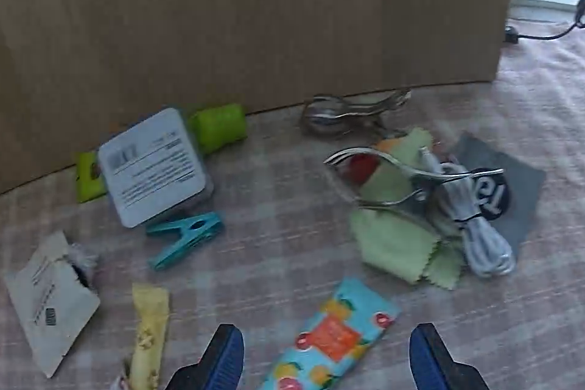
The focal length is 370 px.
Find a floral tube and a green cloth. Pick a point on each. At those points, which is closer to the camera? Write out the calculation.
Floral tube: pixel (318, 357), depth ≈ 19.2 cm
Green cloth: pixel (397, 223), depth ≈ 22.1 cm
Compare the depths: 19.2 < 22.1
Closer: floral tube
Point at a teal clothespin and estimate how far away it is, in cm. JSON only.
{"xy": [184, 238], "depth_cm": 22.3}
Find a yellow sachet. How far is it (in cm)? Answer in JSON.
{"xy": [149, 339], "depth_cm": 19.9}
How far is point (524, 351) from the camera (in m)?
0.198
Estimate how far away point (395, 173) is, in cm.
23.1
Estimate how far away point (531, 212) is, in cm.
23.4
